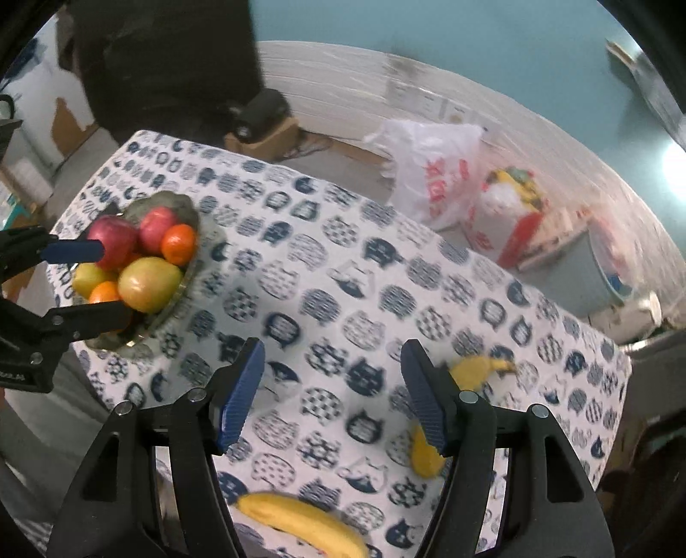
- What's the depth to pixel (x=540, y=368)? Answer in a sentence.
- Pixel (x=540, y=368) lies at roughly 23.7 centimeters from the camera.
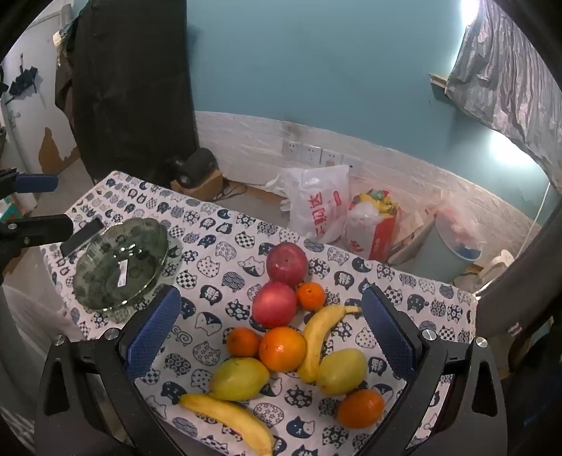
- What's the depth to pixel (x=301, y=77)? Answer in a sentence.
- Pixel (x=301, y=77) lies at roughly 66.3 centimeters from the camera.
